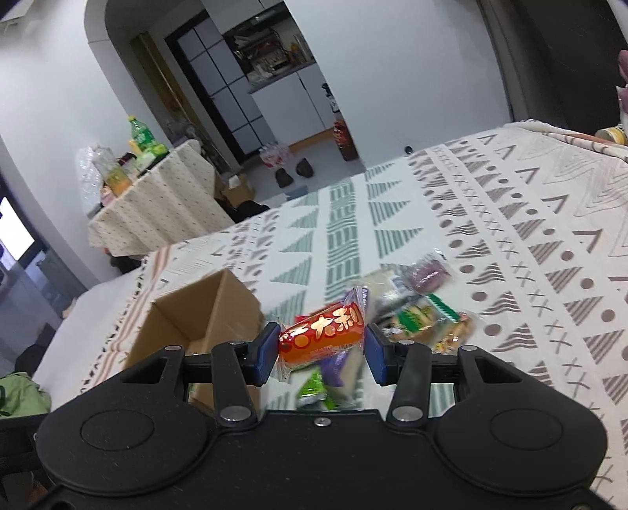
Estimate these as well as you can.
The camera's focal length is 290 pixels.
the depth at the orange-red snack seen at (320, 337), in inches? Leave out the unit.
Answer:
5.2
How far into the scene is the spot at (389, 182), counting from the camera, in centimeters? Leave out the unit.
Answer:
55.7
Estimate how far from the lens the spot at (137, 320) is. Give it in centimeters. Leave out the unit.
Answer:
64.1
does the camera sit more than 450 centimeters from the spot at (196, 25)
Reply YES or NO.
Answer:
NO
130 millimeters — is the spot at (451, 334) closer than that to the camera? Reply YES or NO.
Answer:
NO
